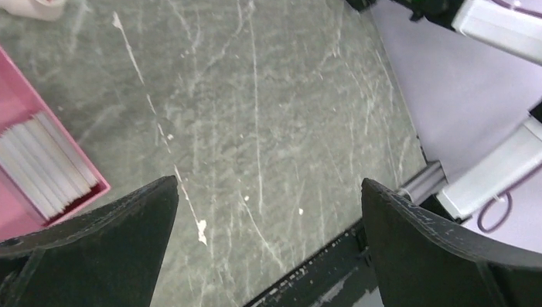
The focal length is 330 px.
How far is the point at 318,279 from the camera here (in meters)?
0.55

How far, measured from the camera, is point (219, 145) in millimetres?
491

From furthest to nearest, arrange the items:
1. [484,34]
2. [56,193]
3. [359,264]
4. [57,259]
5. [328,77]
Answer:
[328,77]
[359,264]
[484,34]
[56,193]
[57,259]

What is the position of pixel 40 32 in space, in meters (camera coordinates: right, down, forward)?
(-0.263, -0.138, 0.382)

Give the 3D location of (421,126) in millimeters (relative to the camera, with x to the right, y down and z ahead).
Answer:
(386, -69, 837)

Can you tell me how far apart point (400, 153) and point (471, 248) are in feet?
2.41

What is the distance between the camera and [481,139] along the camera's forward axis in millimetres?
764

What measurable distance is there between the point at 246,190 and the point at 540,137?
419 mm

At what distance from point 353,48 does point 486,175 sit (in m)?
0.38

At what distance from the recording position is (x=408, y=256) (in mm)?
93

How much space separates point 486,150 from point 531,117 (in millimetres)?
348

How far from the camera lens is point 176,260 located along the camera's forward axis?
1.406ft

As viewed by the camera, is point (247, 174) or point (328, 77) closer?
point (247, 174)

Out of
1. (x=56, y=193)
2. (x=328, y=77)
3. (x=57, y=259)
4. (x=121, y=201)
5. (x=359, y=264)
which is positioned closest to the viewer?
(x=57, y=259)

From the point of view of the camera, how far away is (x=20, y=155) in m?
0.30

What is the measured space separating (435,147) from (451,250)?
2.857ft

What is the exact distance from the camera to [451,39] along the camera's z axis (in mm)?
735

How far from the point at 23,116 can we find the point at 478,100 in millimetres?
828

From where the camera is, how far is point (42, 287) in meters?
0.07

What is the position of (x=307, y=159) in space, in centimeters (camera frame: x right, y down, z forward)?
(6.4, 1.1, 58.7)

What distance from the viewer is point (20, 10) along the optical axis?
1.170 feet

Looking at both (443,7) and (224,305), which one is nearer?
(224,305)

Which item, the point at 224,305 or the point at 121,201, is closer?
the point at 121,201
